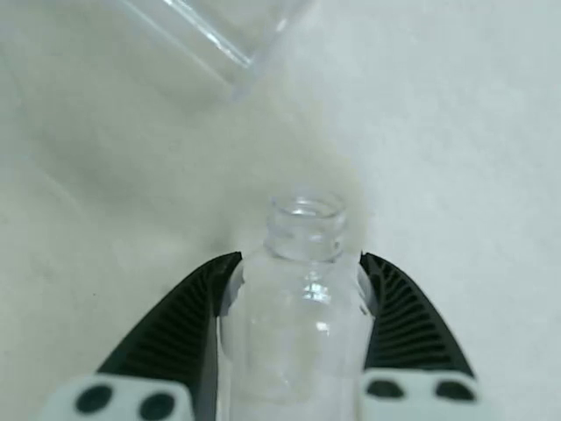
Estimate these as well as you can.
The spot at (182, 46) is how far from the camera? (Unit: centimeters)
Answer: 10.2 cm
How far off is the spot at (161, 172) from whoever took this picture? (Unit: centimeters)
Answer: 11.6 cm
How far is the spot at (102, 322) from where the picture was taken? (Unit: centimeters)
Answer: 13.9 cm
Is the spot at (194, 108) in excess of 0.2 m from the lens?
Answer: No
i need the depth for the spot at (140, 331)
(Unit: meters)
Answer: 0.090 m
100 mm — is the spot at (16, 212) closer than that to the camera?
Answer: No
